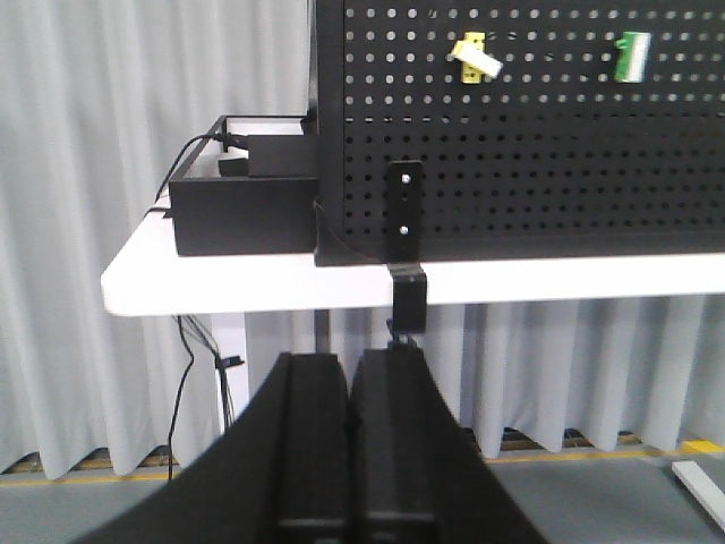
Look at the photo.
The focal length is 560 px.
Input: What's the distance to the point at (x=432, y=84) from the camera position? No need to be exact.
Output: 0.45 m
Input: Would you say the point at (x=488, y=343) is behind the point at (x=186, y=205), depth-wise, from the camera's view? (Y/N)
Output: Y
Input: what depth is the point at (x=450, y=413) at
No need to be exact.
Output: 0.09 m
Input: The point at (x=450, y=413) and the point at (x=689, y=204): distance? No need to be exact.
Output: 0.51 m
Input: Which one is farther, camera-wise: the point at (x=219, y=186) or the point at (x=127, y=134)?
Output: the point at (x=127, y=134)
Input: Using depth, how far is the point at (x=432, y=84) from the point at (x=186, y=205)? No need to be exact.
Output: 0.24 m
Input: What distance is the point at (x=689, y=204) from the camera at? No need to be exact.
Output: 0.51 m
